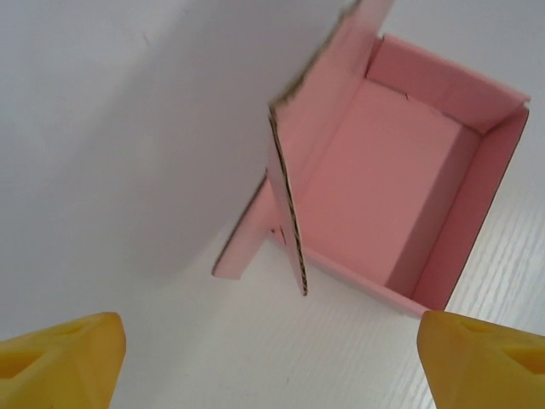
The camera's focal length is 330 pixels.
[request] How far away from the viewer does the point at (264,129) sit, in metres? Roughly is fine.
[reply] Close to 0.24 m.
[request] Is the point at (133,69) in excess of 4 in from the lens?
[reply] Yes
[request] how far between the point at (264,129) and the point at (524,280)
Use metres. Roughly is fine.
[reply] About 0.20 m, straight-line.
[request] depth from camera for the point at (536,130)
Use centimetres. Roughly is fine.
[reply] Approximately 24 cm.
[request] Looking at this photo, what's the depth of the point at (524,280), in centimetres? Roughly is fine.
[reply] Around 22 cm.
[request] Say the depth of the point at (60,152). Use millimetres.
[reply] About 244 mm.
